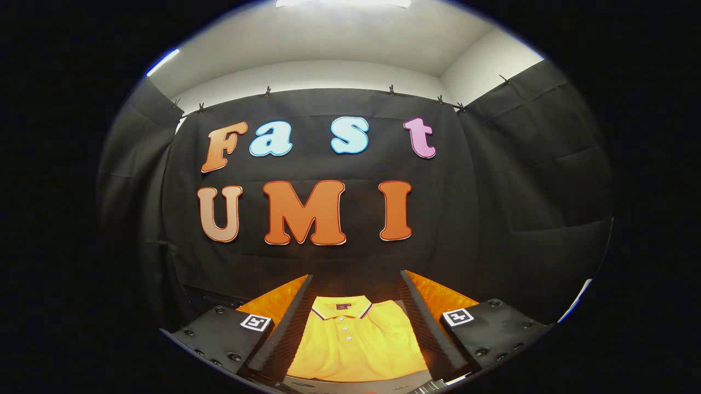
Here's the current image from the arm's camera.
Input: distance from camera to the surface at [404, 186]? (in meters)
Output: 0.906 meters.
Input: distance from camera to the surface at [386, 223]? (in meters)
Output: 0.868 meters.
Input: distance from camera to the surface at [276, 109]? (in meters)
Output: 0.914 meters.
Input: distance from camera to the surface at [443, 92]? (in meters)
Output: 1.181 meters.
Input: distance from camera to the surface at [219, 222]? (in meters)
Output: 0.756 meters.
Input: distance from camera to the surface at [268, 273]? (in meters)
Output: 0.762 meters.
